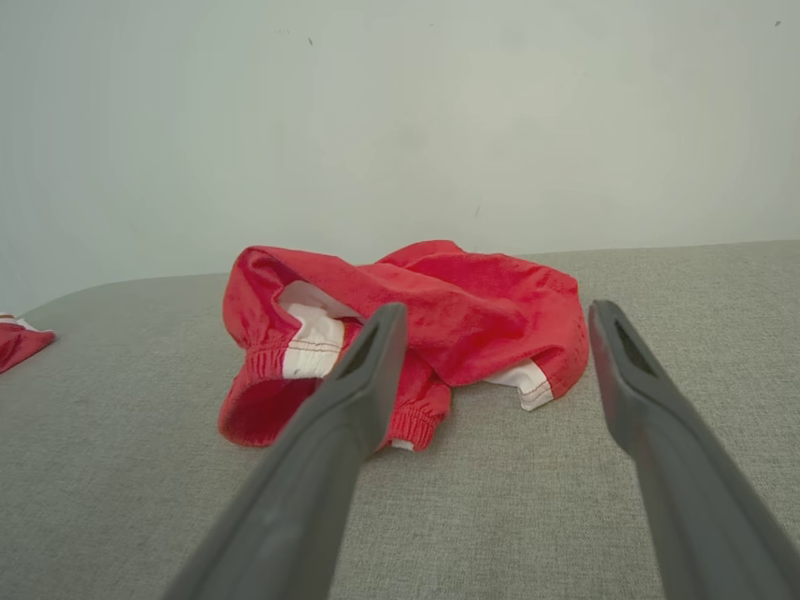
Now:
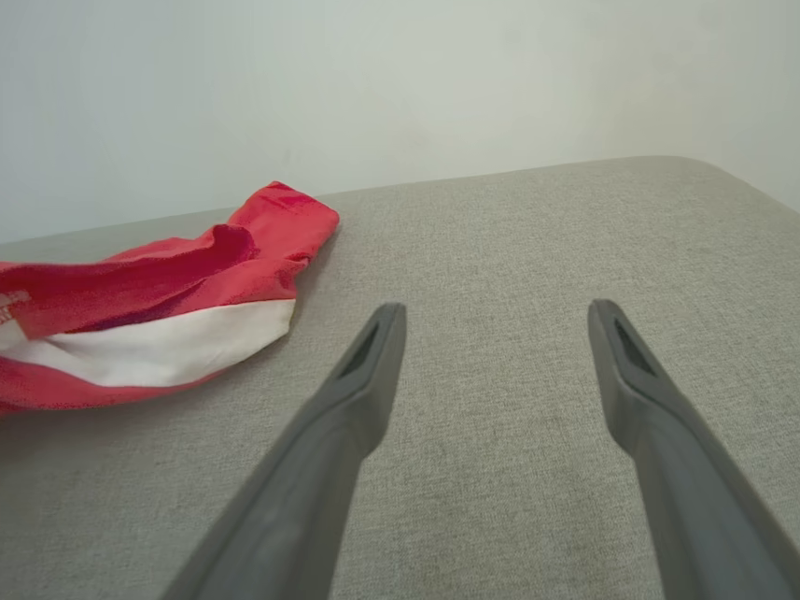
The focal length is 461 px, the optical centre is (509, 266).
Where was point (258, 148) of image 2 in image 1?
[455, 202]
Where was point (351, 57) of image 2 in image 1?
[550, 124]
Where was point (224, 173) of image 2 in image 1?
[423, 223]
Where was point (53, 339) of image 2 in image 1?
hidden
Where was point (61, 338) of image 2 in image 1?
hidden
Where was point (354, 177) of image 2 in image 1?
[536, 234]
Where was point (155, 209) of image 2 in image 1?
[361, 249]
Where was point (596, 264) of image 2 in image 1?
out of view
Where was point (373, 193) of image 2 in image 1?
[573, 261]
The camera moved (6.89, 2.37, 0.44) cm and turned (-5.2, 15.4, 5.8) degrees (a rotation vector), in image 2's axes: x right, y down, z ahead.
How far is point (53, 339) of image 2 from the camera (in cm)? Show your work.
Same point in image 1: hidden, so can't triangulate
Depth: about 19.5 cm
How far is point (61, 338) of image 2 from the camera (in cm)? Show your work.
Same point in image 1: hidden, so can't triangulate
Depth: about 19.5 cm
